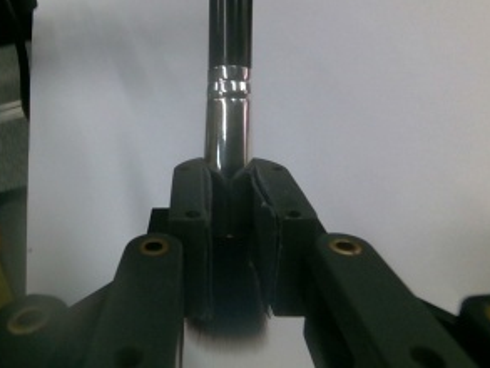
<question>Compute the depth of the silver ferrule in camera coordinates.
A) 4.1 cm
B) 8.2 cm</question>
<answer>B</answer>
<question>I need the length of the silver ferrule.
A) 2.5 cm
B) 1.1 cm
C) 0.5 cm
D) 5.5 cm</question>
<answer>A</answer>
